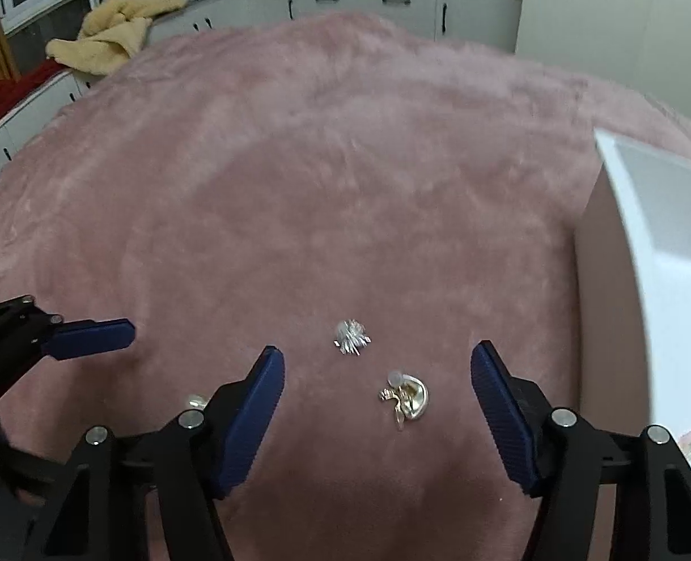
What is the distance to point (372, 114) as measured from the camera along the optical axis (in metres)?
0.326

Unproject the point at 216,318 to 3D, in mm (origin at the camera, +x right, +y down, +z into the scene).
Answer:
(-82, 25, 210)

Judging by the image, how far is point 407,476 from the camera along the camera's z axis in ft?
0.528

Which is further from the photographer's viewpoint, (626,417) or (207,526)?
(626,417)

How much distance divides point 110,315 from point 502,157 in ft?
1.188

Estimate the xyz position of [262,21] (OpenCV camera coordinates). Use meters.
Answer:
(-0.486, -1.367, 1.453)

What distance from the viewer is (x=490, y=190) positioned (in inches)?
10.60

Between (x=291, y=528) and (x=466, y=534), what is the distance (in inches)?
3.57

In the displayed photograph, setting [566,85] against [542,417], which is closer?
[542,417]

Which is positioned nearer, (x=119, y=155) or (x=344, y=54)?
(x=119, y=155)

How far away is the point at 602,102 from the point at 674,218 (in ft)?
0.939

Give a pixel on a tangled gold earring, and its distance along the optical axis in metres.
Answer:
(407, 400), 0.184 metres

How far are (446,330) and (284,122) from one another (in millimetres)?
272

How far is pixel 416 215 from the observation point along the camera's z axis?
0.256m

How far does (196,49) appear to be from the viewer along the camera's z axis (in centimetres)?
58.2

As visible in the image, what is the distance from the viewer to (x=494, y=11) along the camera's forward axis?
93.9cm

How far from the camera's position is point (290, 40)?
0.405 meters

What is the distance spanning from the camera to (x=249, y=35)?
1.729 ft
